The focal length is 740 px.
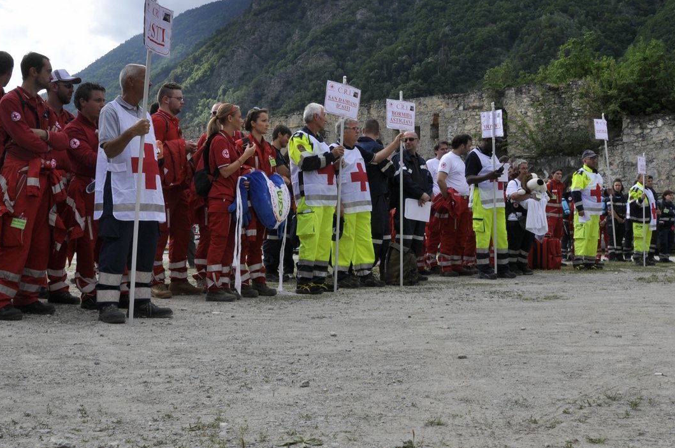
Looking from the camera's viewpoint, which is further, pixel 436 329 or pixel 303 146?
pixel 303 146

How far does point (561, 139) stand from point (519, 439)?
2520 centimetres

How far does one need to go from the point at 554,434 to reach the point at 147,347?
8.35 ft

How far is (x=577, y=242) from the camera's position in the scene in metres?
13.3

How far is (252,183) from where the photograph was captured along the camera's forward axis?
7.19 meters

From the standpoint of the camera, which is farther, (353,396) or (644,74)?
(644,74)

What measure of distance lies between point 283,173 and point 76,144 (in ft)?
9.77

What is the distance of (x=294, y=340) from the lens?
480 centimetres

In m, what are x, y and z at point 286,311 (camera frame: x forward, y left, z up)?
(6.34, 0.43, -0.74)

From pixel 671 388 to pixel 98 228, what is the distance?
4369 mm

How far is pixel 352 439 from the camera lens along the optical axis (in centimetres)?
279

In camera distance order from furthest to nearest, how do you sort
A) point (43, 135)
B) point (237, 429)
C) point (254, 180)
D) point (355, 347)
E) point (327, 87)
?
point (327, 87), point (254, 180), point (43, 135), point (355, 347), point (237, 429)

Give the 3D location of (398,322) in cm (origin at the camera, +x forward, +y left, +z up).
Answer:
(561, -46, -74)

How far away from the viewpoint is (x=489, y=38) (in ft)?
174

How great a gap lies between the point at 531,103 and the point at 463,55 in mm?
26477

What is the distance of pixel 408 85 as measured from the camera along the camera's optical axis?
5443 cm

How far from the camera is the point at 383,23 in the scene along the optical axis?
7226 cm

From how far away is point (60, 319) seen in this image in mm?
5674

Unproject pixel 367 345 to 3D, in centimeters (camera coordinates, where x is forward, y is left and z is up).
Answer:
(461, -18, -75)

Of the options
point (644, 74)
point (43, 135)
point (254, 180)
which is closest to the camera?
point (43, 135)

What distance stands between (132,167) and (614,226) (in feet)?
44.5

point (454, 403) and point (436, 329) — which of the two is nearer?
point (454, 403)

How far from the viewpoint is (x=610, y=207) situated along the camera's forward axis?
53.9 feet
